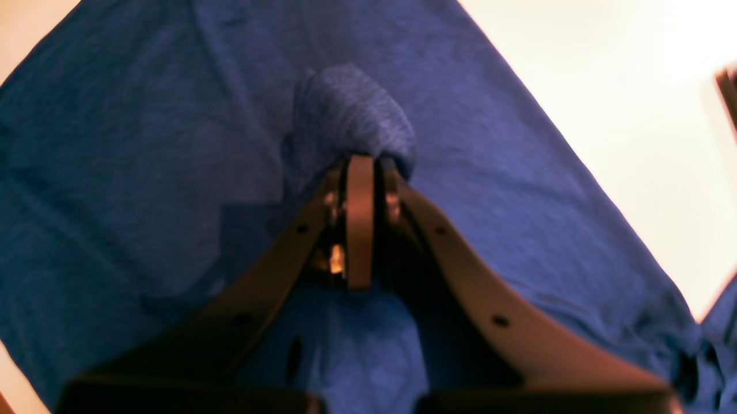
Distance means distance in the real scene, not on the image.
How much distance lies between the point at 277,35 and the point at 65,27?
0.14m

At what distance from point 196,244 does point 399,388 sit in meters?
0.16

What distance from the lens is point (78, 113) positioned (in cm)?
20.0

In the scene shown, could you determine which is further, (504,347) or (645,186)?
(645,186)

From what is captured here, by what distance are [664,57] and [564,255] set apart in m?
0.17

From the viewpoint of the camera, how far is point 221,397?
39 millimetres

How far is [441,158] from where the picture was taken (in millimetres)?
218

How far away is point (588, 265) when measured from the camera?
222mm

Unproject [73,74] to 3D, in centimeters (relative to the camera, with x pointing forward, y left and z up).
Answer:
(20.0, 19.0, 8.6)

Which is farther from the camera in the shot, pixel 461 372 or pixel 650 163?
pixel 650 163

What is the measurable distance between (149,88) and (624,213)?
33.9cm

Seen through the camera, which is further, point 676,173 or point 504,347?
point 676,173

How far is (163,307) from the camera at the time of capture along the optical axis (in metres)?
0.20

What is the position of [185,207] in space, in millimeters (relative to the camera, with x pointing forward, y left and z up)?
(205, 119, 0)

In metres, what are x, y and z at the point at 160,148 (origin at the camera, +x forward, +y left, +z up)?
(0.204, 0.136, 0.039)

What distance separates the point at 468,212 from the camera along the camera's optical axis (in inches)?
8.62

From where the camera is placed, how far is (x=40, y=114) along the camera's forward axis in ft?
0.65

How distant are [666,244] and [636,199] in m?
0.04

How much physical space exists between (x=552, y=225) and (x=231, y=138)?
0.748 ft

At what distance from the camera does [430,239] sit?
0.257 ft

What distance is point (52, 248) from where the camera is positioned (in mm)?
198
